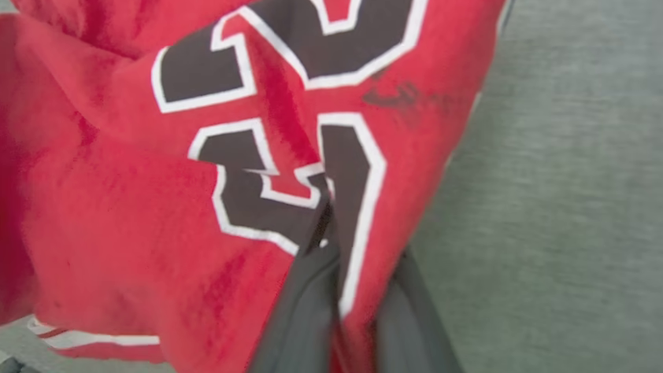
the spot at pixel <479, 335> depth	13 centimetres
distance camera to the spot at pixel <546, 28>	13 centimetres
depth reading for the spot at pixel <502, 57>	13 centimetres
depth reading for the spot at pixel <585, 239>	12 centimetres
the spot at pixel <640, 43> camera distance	12 centimetres
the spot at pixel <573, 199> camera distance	12 centimetres
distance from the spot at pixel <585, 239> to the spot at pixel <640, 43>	7 centimetres
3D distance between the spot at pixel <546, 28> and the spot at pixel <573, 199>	6 centimetres
